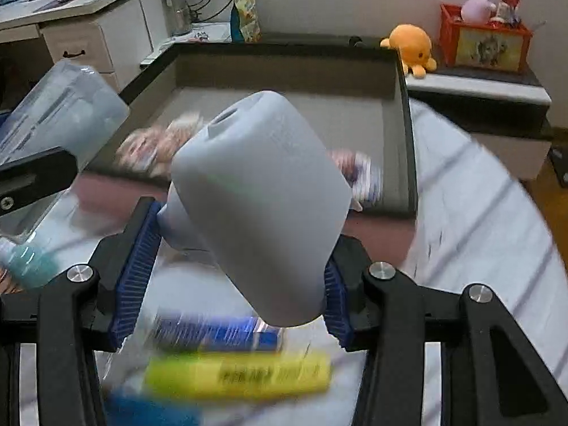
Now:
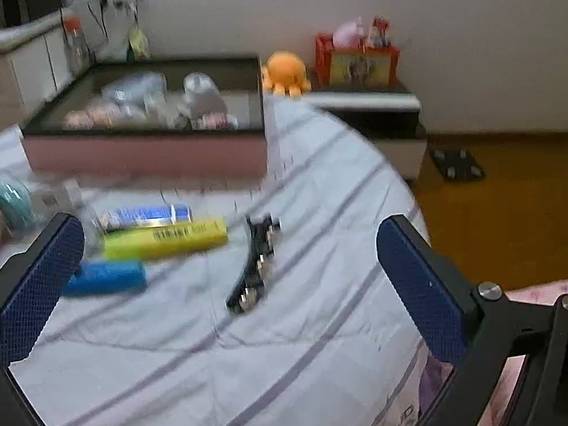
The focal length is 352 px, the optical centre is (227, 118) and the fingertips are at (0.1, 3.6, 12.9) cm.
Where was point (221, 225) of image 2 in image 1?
[323, 369]
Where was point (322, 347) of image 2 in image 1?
out of view
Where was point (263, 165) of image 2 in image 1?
[403, 248]
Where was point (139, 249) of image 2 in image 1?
[195, 392]
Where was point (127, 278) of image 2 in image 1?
out of view
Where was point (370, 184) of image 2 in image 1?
[536, 293]
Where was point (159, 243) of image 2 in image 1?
[226, 389]
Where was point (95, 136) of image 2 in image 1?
[157, 184]
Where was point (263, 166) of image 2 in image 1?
[403, 250]
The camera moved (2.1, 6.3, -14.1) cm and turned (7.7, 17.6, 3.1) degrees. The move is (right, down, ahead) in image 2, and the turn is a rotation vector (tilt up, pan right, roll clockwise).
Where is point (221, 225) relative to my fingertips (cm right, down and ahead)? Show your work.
Match in image 1: (323, 369)
Lens distortion: too large to triangulate
Depth ≈ 27.9 cm
Right of the camera ≈ -0.5 cm
Down from the camera ≈ 8.8 cm
Offset = (right, down, depth) − fingertips = (-0.5, 8.8, 27.9) − (0.1, 3.6, 12.9) = (-0.6, 5.2, 15.0) cm
Would closing now pinch that exact spot? no
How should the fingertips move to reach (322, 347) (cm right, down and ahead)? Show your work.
Match in image 1: out of view, so can't triangulate
Depth ≈ 18.1 cm
Right of the camera ≈ 6.0 cm
Down from the camera ≈ 14.4 cm
Offset = (right, down, depth) − fingertips = (6.0, 14.4, 18.1) − (0.1, 3.6, 12.9) = (5.9, 10.8, 5.2) cm
Would closing now pinch that exact spot? no
